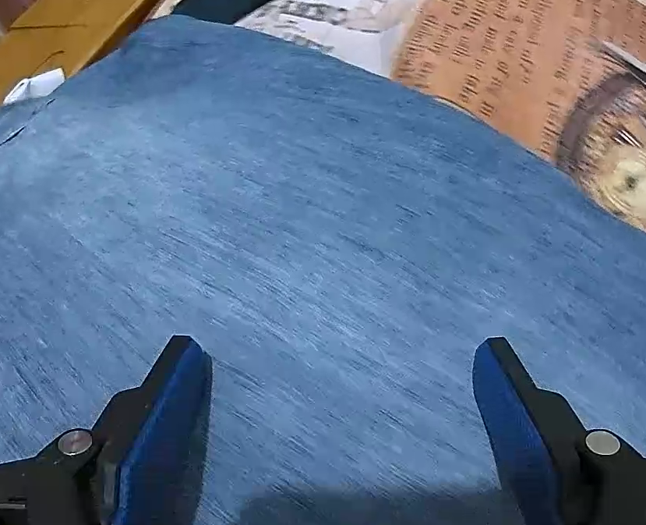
> camera to the spot at (247, 493) distance pls
approx. 10.3 centimeters
> So how far away from us is the spot at (259, 436) in this picture?
approx. 11.1 centimeters
> Give the 3D distance separating the spot at (611, 155) and the spot at (82, 193).
approx. 23.2 centimeters
> If you measured straight from the spot at (397, 192) to the spot at (247, 493) with a ruler, what would you get?
approx. 10.5 centimeters
> depth of the spot at (230, 286)
approx. 13.8 centimeters
> Tell me the distance from the viewpoint to the spot at (611, 155).
approx. 19.2 centimeters
> Next, the distance between the spot at (230, 286) and the spot at (280, 295).
approx. 1.5 centimeters
